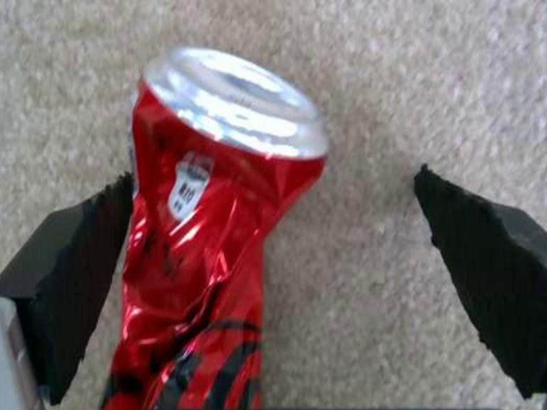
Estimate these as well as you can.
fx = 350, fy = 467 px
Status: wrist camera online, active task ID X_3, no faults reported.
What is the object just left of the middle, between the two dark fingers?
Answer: A crushed red can
Guess how far point <268, 281> is from the lens. Round it. Use a full sentence.
Answer: Measured from the camera, point <268, 281> is 13 centimeters away.
Depth of the can at <201, 243> from the viewer? Round it. Use a full sentence.
Answer: Seen from the camera, the can at <201, 243> lies at a depth of 11 centimeters.
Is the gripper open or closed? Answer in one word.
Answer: Open
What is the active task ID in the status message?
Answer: X_3
If I'm looking through this camera, how far away is point <287, 397>? Round it. Use a full sentence.
Answer: Point <287, 397> is at a depth of 13 centimeters.
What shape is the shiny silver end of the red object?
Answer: The silver end is round, like a disc.
